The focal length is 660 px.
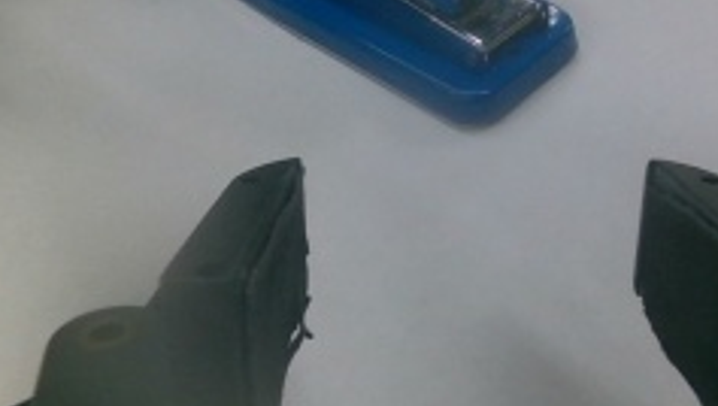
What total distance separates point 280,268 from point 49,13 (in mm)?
203

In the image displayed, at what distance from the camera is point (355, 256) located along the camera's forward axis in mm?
157

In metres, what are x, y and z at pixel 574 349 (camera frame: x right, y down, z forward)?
(0.045, 0.030, 0.135)

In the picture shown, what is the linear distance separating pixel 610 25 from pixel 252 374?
0.166 metres

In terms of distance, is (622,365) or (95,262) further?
(95,262)

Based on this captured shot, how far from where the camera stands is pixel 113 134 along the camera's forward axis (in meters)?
0.196

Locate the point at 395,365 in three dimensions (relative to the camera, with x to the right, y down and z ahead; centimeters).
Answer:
(0.8, 3.4, 14.0)

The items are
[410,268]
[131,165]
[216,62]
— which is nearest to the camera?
[410,268]

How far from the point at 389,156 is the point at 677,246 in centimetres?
9.8

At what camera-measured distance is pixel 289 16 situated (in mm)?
209

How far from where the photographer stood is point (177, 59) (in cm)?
21.4

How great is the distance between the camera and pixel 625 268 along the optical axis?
0.144 meters

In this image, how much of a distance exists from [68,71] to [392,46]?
4.25 inches

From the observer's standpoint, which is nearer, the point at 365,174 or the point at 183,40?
the point at 365,174

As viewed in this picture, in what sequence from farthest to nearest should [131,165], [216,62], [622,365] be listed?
1. [216,62]
2. [131,165]
3. [622,365]

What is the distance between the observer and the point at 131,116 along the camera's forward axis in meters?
0.200

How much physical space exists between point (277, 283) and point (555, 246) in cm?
9.0

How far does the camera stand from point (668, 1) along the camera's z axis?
196 mm

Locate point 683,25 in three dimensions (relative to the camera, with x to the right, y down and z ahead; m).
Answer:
(0.098, -0.053, 0.188)

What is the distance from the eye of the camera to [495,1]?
17.8 cm

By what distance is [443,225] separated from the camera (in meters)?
0.159

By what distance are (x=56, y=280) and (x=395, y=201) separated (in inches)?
3.33

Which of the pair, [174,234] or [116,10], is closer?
[174,234]
